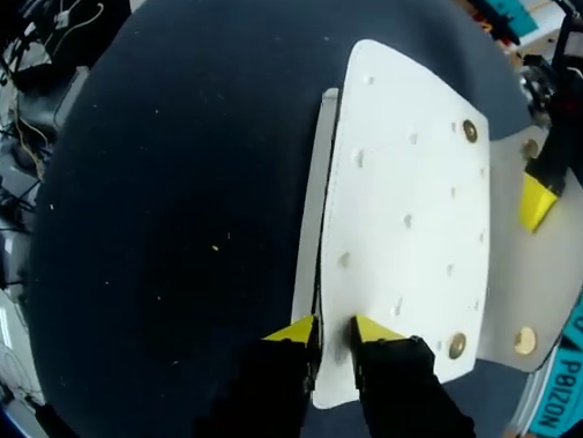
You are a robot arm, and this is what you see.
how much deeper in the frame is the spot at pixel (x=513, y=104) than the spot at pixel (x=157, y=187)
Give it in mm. Something like 168mm.
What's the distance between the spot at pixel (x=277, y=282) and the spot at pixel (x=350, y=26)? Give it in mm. About 244mm apart.
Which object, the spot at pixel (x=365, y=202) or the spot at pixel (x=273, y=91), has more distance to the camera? Farther: the spot at pixel (x=273, y=91)
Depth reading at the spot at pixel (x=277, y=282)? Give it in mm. Its depth is about 141mm.
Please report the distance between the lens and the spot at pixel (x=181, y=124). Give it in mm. It's about 136mm away.
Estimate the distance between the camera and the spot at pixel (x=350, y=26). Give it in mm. 186mm from the camera.
